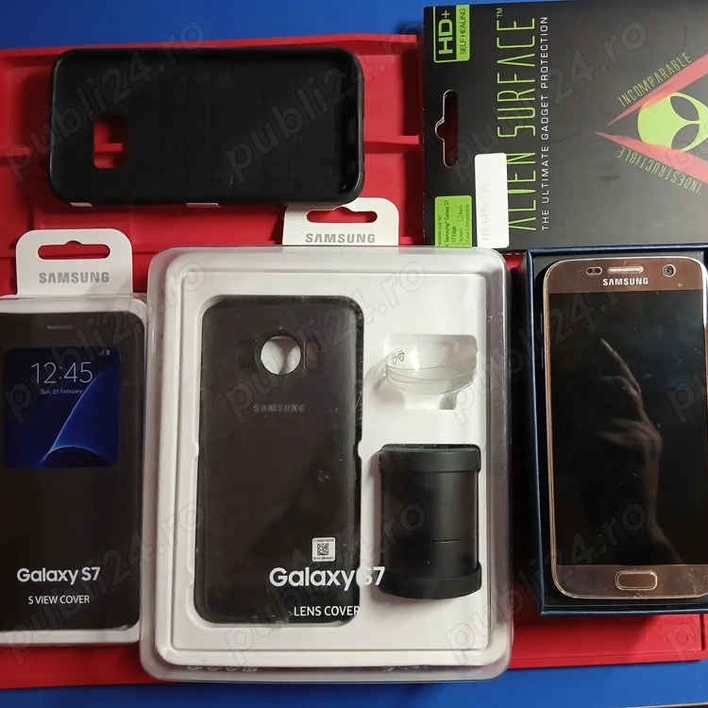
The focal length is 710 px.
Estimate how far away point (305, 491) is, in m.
0.294
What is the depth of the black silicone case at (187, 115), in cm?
34.2
